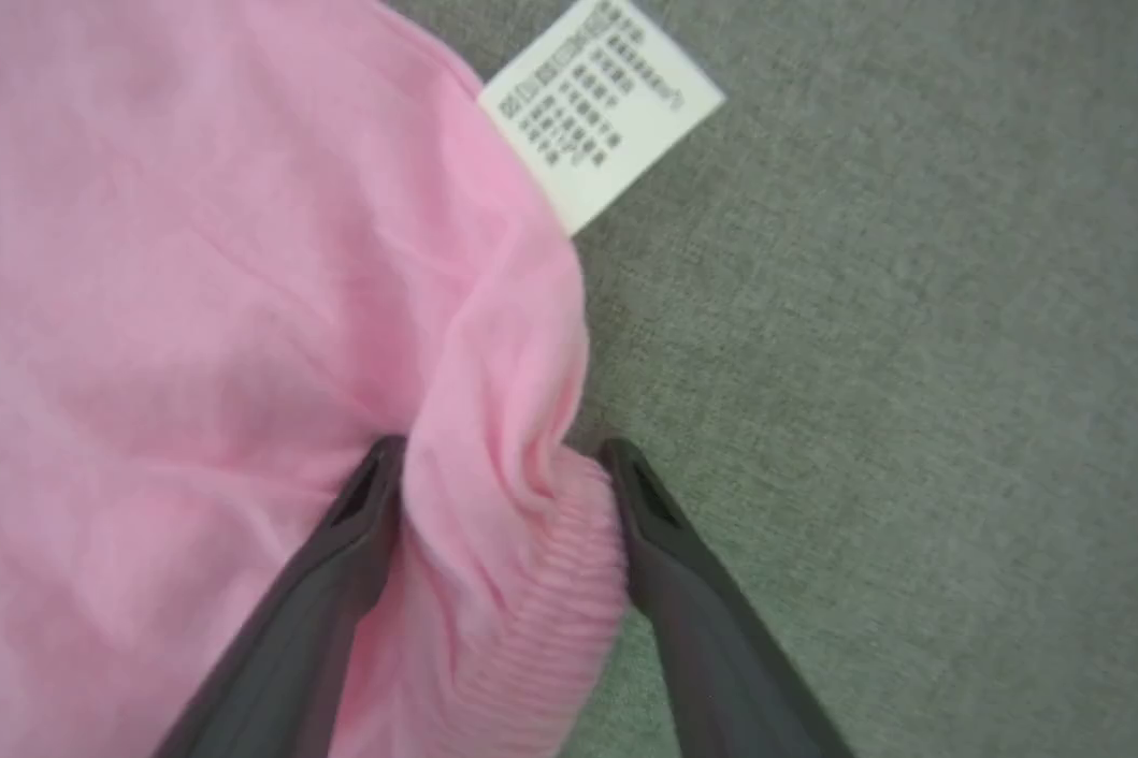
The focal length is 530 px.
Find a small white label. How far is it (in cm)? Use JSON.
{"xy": [601, 95], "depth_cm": 10.5}
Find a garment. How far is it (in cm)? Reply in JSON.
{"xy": [133, 449], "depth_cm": 9.4}
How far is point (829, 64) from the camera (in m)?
0.112
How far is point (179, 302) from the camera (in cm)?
9.2
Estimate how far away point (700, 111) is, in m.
0.108
